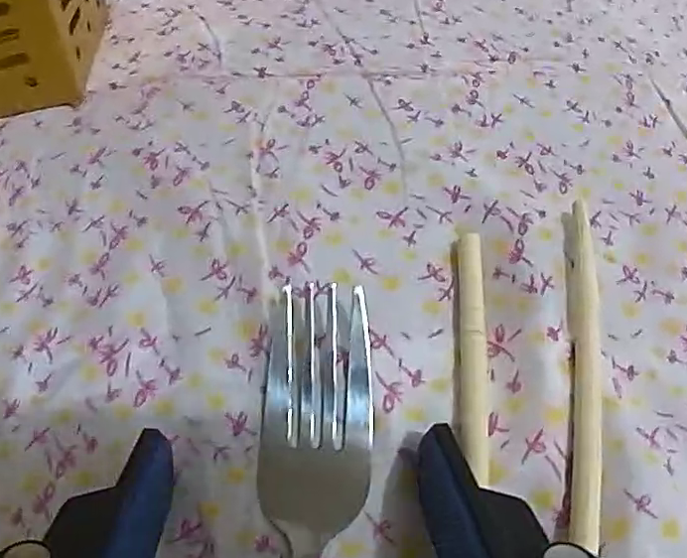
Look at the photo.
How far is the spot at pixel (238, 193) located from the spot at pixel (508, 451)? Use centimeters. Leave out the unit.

9.8

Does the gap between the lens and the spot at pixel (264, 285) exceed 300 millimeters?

no

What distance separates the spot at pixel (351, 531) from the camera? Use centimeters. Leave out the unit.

11.3

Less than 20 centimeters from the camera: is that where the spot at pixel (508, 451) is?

yes

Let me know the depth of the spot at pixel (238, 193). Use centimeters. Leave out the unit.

16.7

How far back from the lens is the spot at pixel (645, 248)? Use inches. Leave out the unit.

6.0

